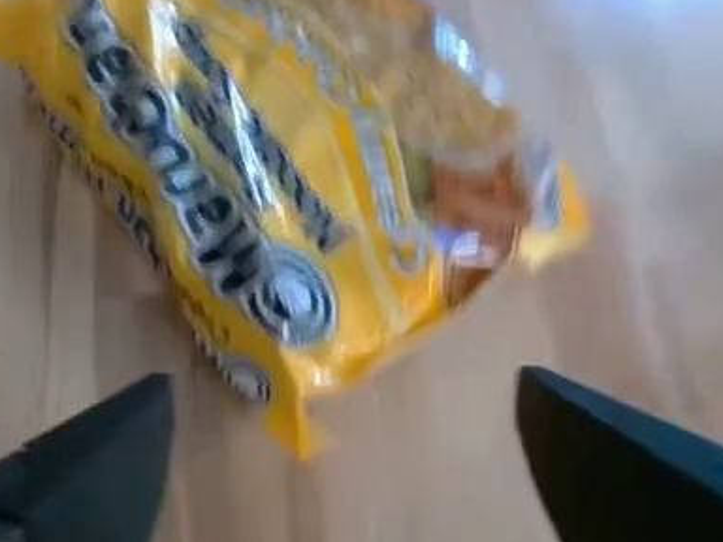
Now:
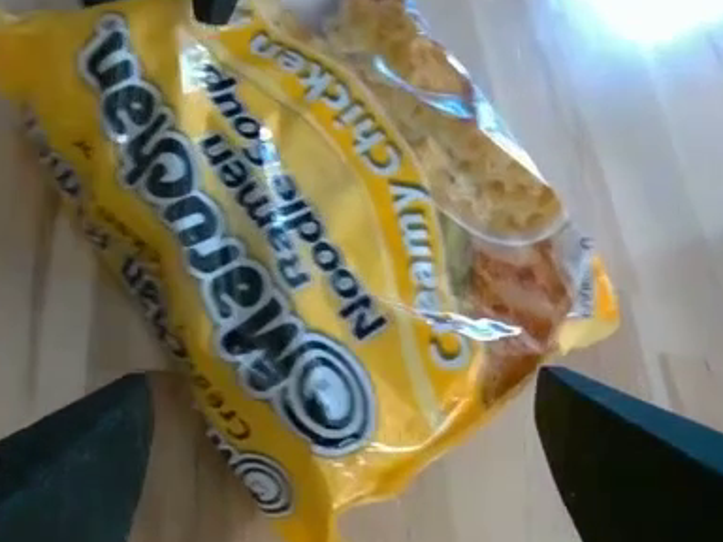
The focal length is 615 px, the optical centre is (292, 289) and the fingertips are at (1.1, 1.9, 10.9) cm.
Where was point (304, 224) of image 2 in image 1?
[268, 154]
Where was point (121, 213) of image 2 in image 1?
[110, 158]
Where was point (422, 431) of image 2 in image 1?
[384, 328]
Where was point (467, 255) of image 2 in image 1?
[427, 173]
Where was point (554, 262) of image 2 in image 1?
[513, 176]
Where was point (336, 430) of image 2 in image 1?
[301, 329]
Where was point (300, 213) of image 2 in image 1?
[265, 145]
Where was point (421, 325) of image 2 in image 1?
[381, 238]
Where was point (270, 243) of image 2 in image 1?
[237, 172]
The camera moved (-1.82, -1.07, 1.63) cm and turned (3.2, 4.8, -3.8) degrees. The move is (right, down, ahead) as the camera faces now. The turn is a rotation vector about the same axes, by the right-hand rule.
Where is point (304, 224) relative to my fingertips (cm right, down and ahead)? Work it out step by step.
Match in image 1: (268, 154)
Lens distortion: small
With the camera's turn undone = (268, 154) rotated by (-3.2, -4.8, 3.8) degrees = (225, 186)
Disparity in x = 225 - 304 = -79 px
Pixels from centre = 225 - 292 = -67 px
Depth = (focal length · move right - pixels from centre · move ahead) / disparity = (615 · (-1.82) - (-67) · 1.63) / (-79) = (-1119.3 - (-109.21)) / (-79) = -1010.09 / (-79) = 12.8 cm
Right of the camera = (x - centre x) · depth / focal length = (304 - 292) · 12.8 / 615 = 0.2 cm
Down from the camera = (y - centre y) · depth / focal length = (224 - 289) · 12.8 / 615 = -1.4 cm
Offset = (right, down, depth) - fingertips = (0.2, -1.4, 12.8) - (1.1, 1.9, 10.9) = (-0.9, -3.3, 1.9) cm
Between the fingers? no
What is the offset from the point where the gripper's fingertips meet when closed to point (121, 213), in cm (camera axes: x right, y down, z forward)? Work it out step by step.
Match in image 1: (110, 158)
Lens distortion: small
With the camera's turn undone = (110, 158) rotated by (-3.2, -4.8, 3.8) degrees = (63, 177)
Disparity in x = 63 - 121 = -58 px
Pixels from centre = 63 - 292 = -229 px
Depth = (focal length · move right - pixels from centre · move ahead) / disparity = (615 · (-1.82) - (-229) · 1.63) / (-58) = (-1119.3 - (-373.27)) / (-58) = -746.03 / (-58) = 12.9 cm
Right of the camera = (x - centre x) · depth / focal length = (121 - 292) · 12.9 / 615 = -3.6 cm
Down from the camera = (y - centre y) · depth / focal length = (213 - 289) · 12.9 / 615 = -1.6 cm
Offset = (right, down, depth) - fingertips = (-3.6, -1.6, 12.9) - (1.1, 1.9, 10.9) = (-4.7, -3.5, 2.0) cm
Between the fingers? no
